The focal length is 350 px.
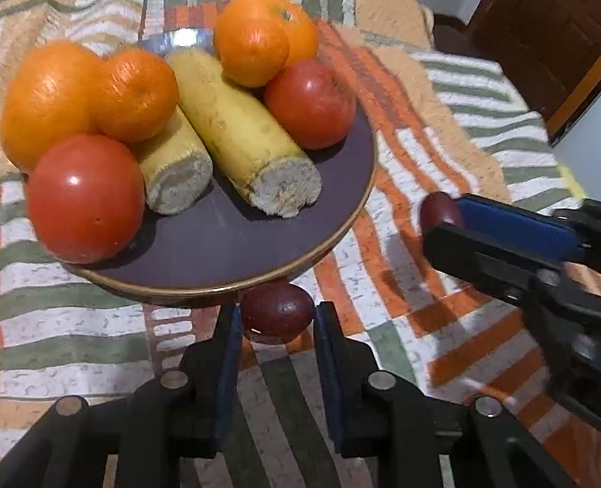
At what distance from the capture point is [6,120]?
0.349ft

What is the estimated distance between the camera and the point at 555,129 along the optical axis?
953mm

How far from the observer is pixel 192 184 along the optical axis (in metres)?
0.154

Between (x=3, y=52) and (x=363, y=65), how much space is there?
0.287m

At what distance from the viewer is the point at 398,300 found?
158 millimetres

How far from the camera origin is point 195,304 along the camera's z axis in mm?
146

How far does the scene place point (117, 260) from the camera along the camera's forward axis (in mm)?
133

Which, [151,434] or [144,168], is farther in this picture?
[144,168]

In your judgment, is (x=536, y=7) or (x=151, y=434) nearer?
(x=151, y=434)

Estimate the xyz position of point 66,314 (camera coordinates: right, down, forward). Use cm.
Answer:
(-9.7, 3.1, 12.3)

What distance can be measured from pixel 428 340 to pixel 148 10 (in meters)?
0.316

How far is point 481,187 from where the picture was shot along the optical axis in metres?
0.196

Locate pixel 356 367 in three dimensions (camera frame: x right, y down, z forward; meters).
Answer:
(0.015, 0.033, 0.089)

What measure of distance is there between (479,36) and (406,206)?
2.137 meters

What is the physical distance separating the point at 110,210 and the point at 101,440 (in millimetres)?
79

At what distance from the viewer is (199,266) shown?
0.142m

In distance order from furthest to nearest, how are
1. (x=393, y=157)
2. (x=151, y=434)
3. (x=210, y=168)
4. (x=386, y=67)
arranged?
(x=386, y=67) > (x=393, y=157) > (x=210, y=168) > (x=151, y=434)

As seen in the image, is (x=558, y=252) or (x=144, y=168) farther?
(x=144, y=168)

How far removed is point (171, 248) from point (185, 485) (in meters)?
0.099

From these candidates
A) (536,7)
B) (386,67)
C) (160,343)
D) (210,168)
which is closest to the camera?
(160,343)

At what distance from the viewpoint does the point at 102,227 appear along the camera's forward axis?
110mm

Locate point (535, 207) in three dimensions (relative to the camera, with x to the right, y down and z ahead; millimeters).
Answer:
(175, -25, 221)

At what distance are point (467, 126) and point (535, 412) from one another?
201 mm
